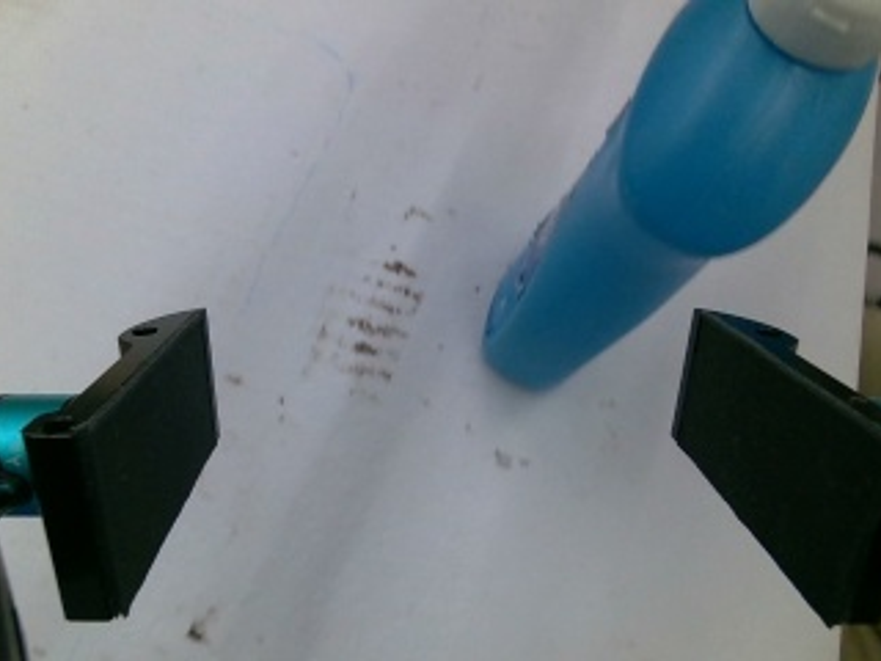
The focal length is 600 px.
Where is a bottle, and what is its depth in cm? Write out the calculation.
Pixel: (730, 130)
Opposite edges: (616, 121), (774, 226)
Apparent span = √((774 - 616)² + (226 - 121)²) = 190 px
Real span ≈ 4.8 cm
Distance = focal length · real span / apparent span = 600 · 4.8 / 190 = 15.2 cm
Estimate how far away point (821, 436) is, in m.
0.074
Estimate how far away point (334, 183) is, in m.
0.311
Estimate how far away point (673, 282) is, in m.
0.182
